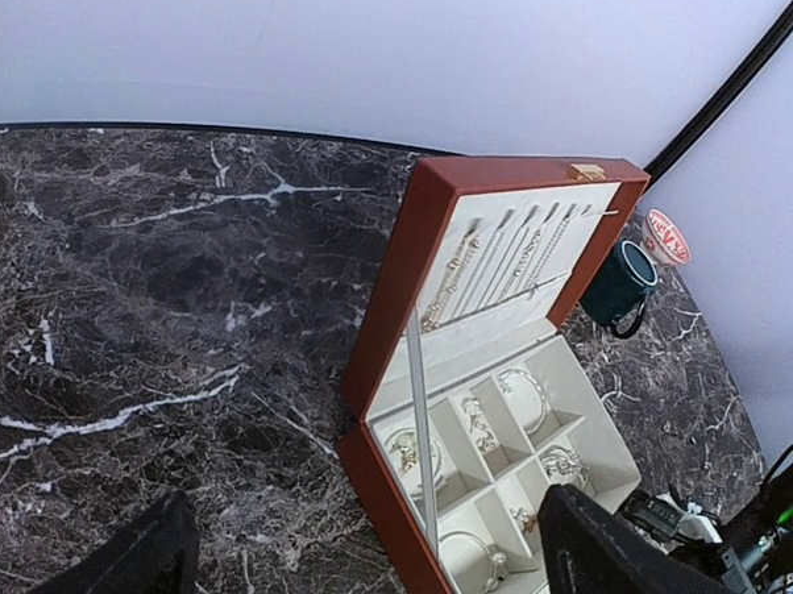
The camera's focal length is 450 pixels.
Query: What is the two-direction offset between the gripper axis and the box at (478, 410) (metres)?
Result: right 0.101 m and down 0.172 m
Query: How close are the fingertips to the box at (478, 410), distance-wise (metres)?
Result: 0.311 m
